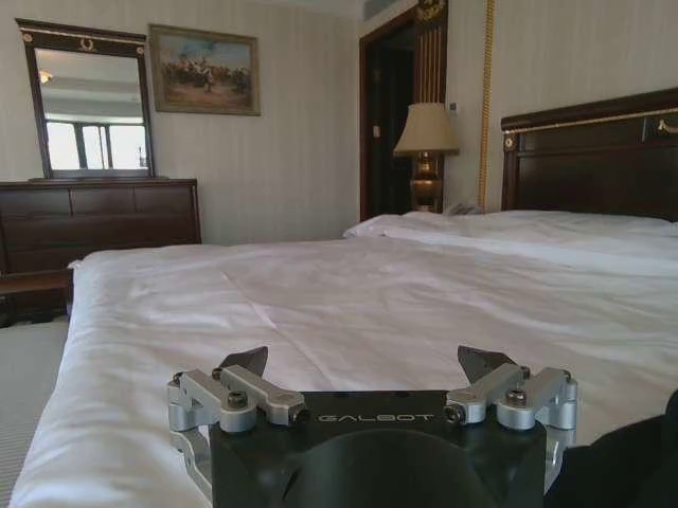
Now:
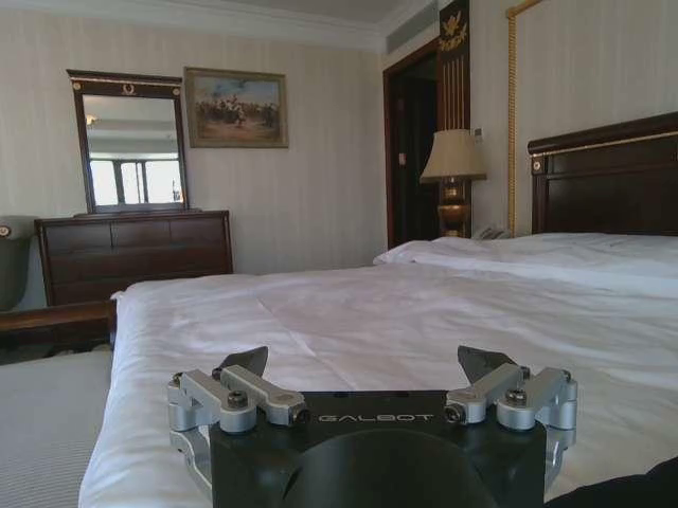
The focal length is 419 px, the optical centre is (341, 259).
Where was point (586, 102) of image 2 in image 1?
[559, 79]
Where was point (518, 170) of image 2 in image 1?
[491, 147]
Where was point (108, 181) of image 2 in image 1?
[67, 145]
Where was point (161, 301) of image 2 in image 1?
[121, 270]
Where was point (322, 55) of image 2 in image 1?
[297, 19]
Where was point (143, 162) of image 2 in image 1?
[106, 126]
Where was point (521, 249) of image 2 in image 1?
[490, 225]
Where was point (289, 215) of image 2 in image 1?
[260, 186]
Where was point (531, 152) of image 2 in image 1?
[503, 129]
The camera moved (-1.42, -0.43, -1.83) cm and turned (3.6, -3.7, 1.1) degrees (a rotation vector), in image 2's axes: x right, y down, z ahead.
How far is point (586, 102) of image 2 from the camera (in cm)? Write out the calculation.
Match in image 1: (559, 79)
Lens distortion: small
With the camera's turn undone = (559, 79) rotated by (-3.6, 3.7, -1.1) degrees = (585, 99)
Shift in y = 99 - 102 = -3 px, too small to triangulate
Depth by eye ≈ 210.5 cm
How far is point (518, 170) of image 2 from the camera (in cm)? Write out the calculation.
Match in image 1: (491, 147)
Lens distortion: small
With the camera's turn undone = (491, 147) rotated by (-3.6, 3.7, -1.1) degrees = (518, 169)
Shift in y = 169 - 170 = -1 px, too small to triangulate
Depth by eye ≈ 253.2 cm
